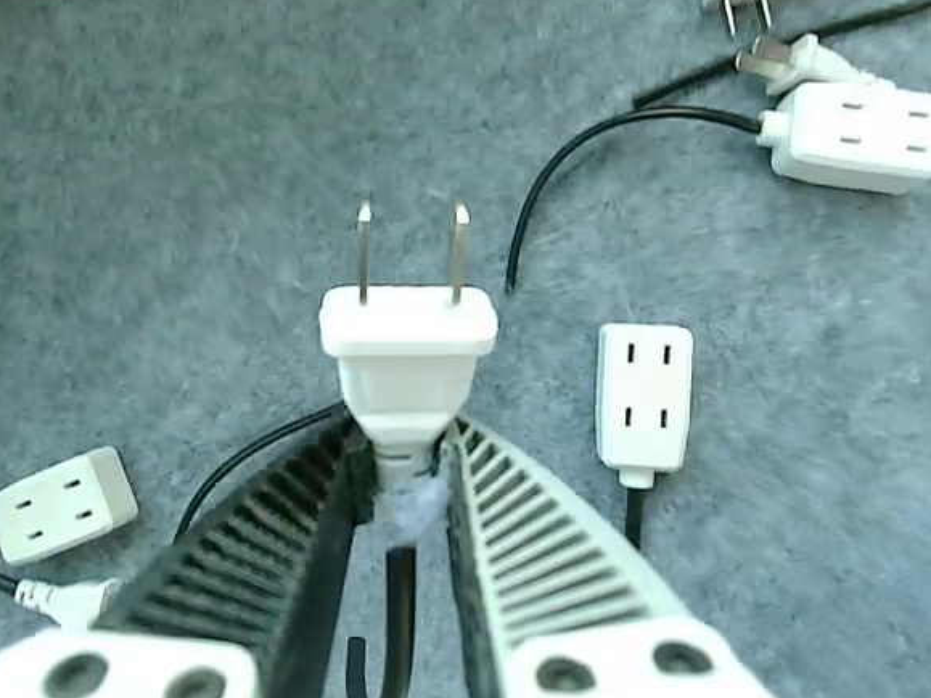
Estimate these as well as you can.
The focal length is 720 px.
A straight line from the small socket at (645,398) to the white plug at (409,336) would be 7 inches long.
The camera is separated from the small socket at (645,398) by 10 inches.
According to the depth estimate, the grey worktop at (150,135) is 11 inches from the camera.
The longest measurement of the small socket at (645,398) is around 2 inches.
